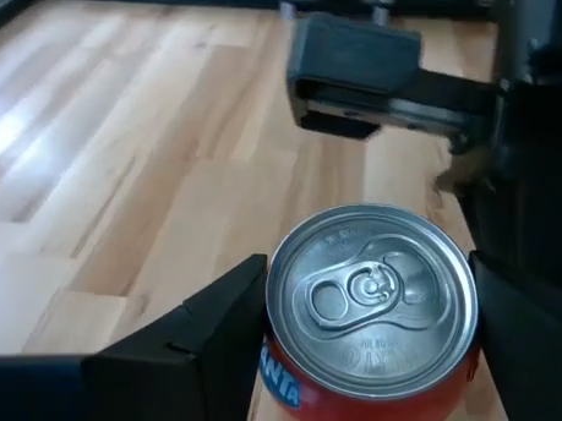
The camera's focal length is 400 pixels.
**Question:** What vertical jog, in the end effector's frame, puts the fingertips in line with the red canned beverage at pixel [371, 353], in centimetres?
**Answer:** down 0.8 centimetres

